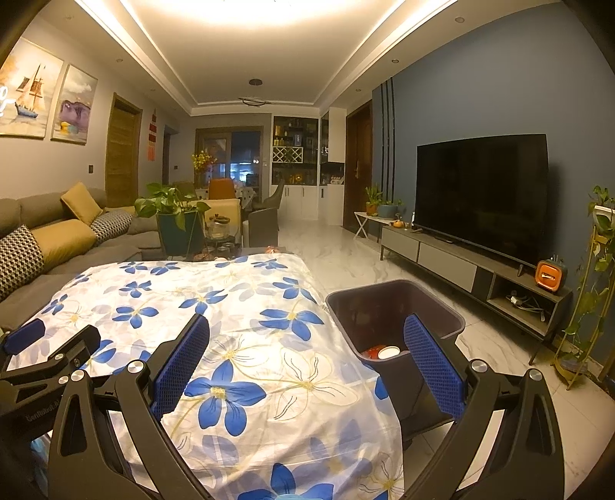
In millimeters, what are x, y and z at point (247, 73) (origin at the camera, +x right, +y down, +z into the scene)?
(-897, -2767, 2801)

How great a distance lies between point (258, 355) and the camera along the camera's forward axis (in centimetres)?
25.7

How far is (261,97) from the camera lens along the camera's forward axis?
3839 millimetres

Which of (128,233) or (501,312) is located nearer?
(501,312)

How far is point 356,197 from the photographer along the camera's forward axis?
400.8cm

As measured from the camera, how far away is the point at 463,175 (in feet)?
5.100

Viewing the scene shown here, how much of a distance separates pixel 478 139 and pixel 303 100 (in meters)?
3.797

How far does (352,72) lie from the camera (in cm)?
268.0

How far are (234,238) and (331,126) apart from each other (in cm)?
391.4

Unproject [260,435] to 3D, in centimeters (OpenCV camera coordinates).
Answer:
(-4.3, 17.1, 17.2)

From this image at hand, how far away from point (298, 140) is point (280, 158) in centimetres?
55.9

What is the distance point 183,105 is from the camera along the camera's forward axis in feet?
11.056

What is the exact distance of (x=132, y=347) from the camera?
0.813 ft

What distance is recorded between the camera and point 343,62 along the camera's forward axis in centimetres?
248.9

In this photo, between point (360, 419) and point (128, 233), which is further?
point (128, 233)

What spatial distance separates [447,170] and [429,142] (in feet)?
1.760

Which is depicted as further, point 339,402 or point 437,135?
point 437,135

